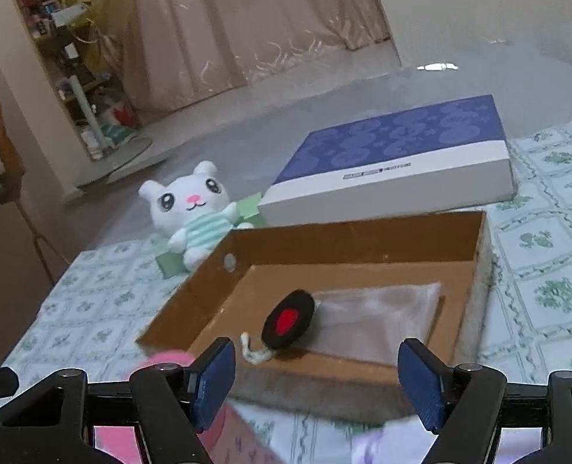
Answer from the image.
Query: I'd like the distance from the camera to the point at (37, 180). Give it in meters.
Result: Estimated at 1.66 m.
Query: Along the viewing direction, how far away is the point at (197, 350)? Give it in meters.
Result: About 0.51 m from the camera.
Query: farther from camera: the point at (323, 30) than the point at (212, 127)? (yes/no)
Result: yes
Query: Can you tell me whether the point at (150, 124) or the point at (87, 46) is closer to the camera?
Result: The point at (87, 46).
